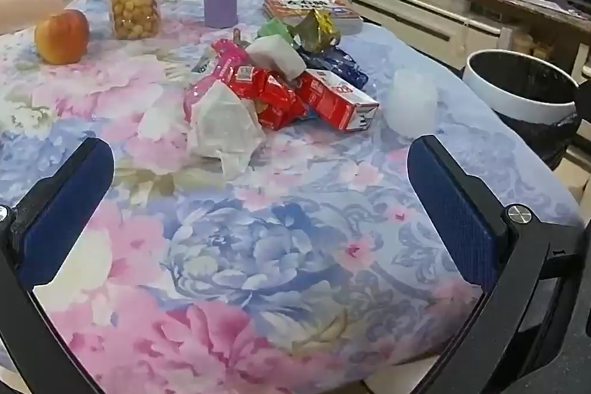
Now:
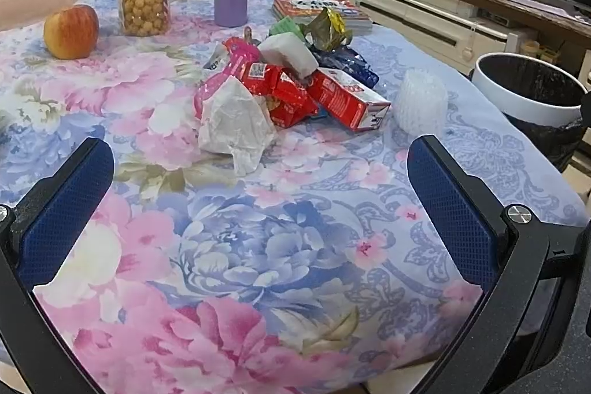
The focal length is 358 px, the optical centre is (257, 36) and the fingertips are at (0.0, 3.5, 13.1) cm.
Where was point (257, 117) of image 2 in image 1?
[245, 121]
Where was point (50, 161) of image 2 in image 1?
[42, 167]
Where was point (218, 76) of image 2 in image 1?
[207, 79]
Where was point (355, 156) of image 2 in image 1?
[344, 157]
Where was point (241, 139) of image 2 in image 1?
[229, 143]
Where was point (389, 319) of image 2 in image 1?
[378, 321]
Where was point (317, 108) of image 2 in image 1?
[306, 110]
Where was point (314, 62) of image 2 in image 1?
[302, 64]
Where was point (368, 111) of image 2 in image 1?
[356, 113]
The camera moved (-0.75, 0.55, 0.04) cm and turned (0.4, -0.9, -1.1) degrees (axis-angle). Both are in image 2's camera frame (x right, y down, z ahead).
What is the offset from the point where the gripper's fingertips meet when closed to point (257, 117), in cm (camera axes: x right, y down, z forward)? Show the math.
In image 1: (245, 121)
Lens distortion: small
Corrected for the turn = (245, 121) rotated by (-0.4, 0.9, 1.1) degrees = (249, 123)
Shift in x = 249 - 257 = -8 px, too small to triangulate
Depth by eye: about 31.6 cm
Right of the camera: about 0.0 cm
Down from the camera: about 7.3 cm
Offset = (right, down, depth) - fingertips = (0.0, 7.3, 31.6) - (0.0, 3.5, 13.1) = (0.0, 3.8, 18.5) cm
Would the fingertips close on that exact spot? no
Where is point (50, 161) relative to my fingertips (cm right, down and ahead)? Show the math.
In image 1: (42, 167)
Lens distortion: too large to triangulate
Depth by eye: about 28.3 cm
Right of the camera: about -19.8 cm
Down from the camera: about 11.9 cm
Offset = (right, down, depth) - fingertips = (-19.8, 11.9, 28.3) - (0.0, 3.5, 13.1) = (-19.8, 8.4, 15.2) cm
Would the fingertips close on that exact spot? no
